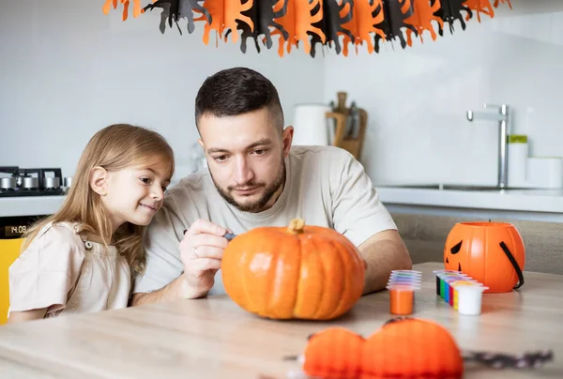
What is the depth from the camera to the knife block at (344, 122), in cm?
366.4
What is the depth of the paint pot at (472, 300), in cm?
117.3
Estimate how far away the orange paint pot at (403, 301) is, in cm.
118.7
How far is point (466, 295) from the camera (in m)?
1.22
